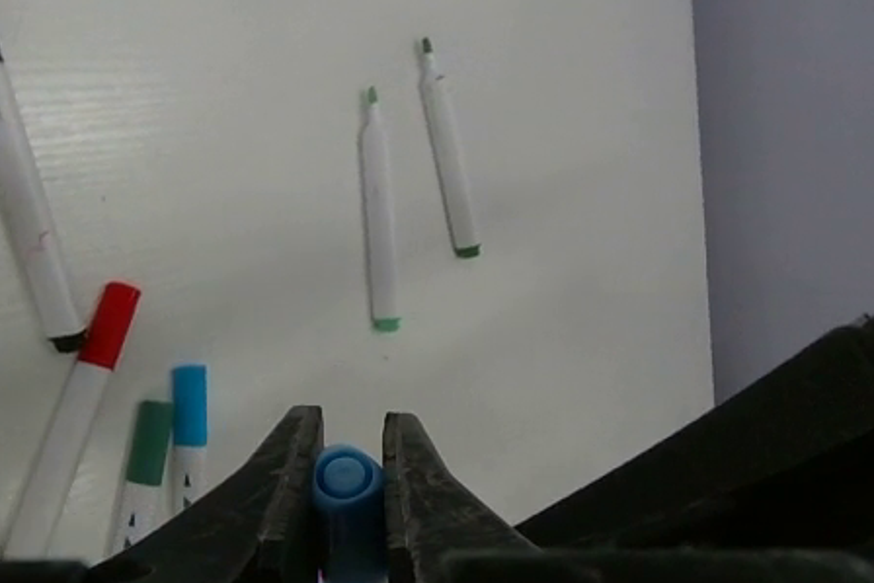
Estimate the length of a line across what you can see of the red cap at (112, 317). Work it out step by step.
Physical size ≈ 3.0 cm
Edge pixels: (95, 365), (126, 282)
Apparent size = √((126 - 95)² + (365 - 282)²) = 89 px
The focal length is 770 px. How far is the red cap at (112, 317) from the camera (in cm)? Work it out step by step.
Distance from the camera = focal length × physical size / apparent size = 770 × 3.0 / 89 = 26.0 cm
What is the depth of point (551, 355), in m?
0.475
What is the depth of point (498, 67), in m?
0.418
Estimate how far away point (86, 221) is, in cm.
25.9
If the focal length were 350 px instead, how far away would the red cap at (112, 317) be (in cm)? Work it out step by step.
Distance from the camera = focal length × physical size / apparent size = 350 × 3.0 / 89 = 11.8 cm
